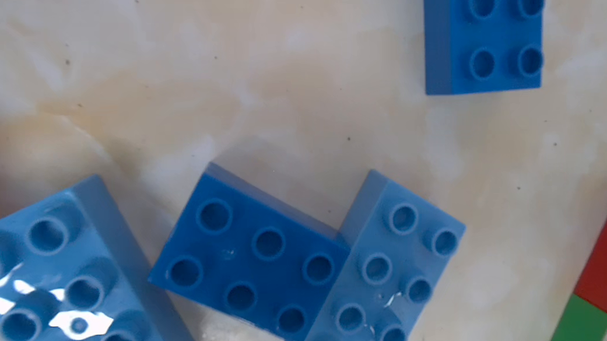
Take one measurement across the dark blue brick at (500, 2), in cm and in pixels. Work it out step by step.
Real size ≈ 3.7 cm
Opposite edges: (424, 4), (544, 2)
Size in the image = √((544 - 424)² + (4 - 2)²) = 120 px
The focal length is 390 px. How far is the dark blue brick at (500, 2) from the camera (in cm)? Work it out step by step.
Depth = focal length × real size / size in the image = 390 × 3.7 / 120 = 12.0 cm
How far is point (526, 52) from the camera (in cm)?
12.5
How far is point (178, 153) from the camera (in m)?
0.12
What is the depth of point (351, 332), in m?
0.12
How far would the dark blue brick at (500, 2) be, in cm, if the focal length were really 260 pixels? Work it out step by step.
Depth = focal length × real size / size in the image = 260 × 3.7 / 120 = 8.0 cm
